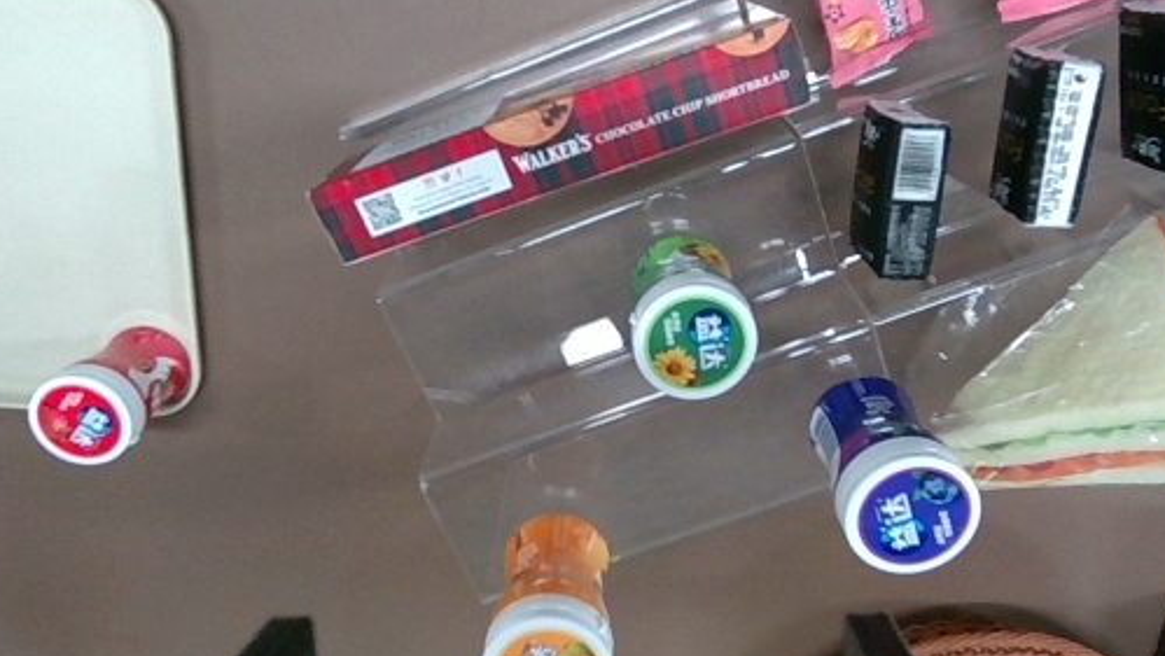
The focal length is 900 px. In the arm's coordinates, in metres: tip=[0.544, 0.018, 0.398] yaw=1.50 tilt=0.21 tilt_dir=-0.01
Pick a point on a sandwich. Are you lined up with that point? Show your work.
Sandwich: pixel (1131, 384)
Where the gripper would land: (619, 203)
Offset right in the image ≈ 0.201 m
Offset up in the image ≈ -0.044 m
Image right, in the arm's axes = (cos(yaw), sin(yaw)) = (cos(1.50), sin(1.50)) = (0.071, 0.997)
Image up, in the arm's axes = (-sin(yaw), cos(yaw)) = (-0.997, 0.071)
Move = offset right × image right + offset up × image up = 0.201 × (0.071, 0.997) + (-0.044) × (-0.997, 0.071) = (0.058, 0.197) m
Target = tip + move = (0.544, 0.018) + (0.058, 0.197) = (0.602, 0.215) m
Distance to move = √(0.058² + 0.197²) = 0.205 m
Lined up (within 0.02 m)? 0.205 ≥ 0.02, so no
